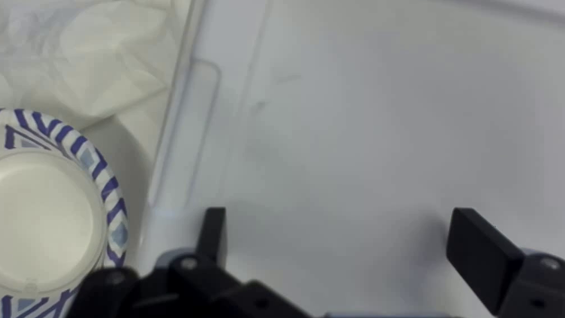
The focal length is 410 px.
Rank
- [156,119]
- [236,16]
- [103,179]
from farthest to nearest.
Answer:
1. [156,119]
2. [103,179]
3. [236,16]

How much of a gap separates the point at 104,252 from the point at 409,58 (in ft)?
0.69

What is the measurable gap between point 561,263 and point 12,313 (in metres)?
0.30

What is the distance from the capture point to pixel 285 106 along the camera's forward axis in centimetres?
16.2

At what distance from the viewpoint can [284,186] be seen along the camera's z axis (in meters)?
0.16

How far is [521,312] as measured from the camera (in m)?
0.09

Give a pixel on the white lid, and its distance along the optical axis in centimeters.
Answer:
[374,142], 16.4 centimeters

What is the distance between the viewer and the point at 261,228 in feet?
0.54

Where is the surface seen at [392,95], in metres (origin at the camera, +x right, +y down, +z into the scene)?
(0.042, -0.024, 0.163)

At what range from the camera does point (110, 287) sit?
9.9 centimetres

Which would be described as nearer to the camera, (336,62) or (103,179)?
(336,62)

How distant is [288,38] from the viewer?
16.1 centimetres

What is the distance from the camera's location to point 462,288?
0.550ft

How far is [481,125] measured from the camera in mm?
164

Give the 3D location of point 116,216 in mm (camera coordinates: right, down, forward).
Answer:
(-101, 35, 245)

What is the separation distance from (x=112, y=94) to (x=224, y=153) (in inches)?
5.76

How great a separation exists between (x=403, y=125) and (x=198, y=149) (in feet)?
0.26
